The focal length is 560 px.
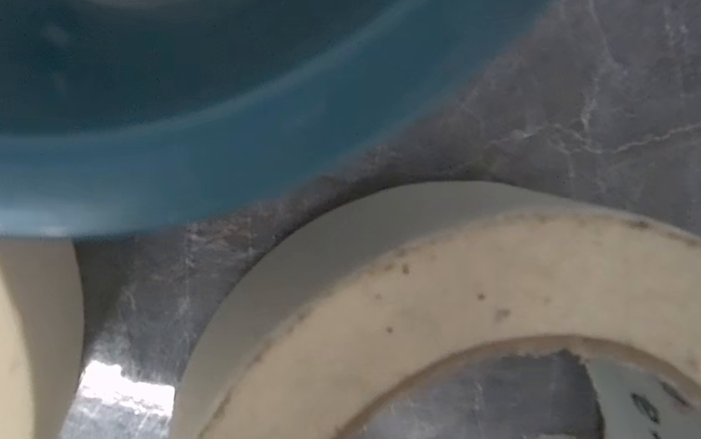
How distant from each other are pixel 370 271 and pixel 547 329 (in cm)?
2.6

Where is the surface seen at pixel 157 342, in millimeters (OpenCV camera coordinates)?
(-43, 25, 118)

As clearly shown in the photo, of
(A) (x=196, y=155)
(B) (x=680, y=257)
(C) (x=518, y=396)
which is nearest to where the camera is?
(A) (x=196, y=155)

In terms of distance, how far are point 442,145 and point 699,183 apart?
5.6 centimetres

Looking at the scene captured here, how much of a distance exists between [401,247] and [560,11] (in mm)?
71

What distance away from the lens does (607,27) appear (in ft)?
0.423

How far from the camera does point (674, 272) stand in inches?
3.50

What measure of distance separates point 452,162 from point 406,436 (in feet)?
0.196

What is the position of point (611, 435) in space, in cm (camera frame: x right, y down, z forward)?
(5.4, 4.4, 14.0)

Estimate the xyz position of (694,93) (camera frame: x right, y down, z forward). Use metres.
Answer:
(0.067, -0.024, 0.137)

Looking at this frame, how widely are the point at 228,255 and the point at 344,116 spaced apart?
7.9 centimetres

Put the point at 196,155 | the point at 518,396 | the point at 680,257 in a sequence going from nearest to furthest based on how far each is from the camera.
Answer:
1. the point at 196,155
2. the point at 680,257
3. the point at 518,396

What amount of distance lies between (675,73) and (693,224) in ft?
0.102

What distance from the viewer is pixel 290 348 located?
3.00 inches

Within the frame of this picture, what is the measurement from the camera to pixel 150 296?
0.115 meters

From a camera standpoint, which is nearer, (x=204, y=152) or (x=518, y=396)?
(x=204, y=152)

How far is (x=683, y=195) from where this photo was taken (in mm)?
142

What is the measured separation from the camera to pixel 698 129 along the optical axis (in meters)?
0.139

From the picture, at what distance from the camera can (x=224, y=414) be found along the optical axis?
75 millimetres

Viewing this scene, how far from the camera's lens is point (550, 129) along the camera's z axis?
0.131m

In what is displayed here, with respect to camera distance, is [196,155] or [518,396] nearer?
[196,155]

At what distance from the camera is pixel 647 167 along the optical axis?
13.8 cm
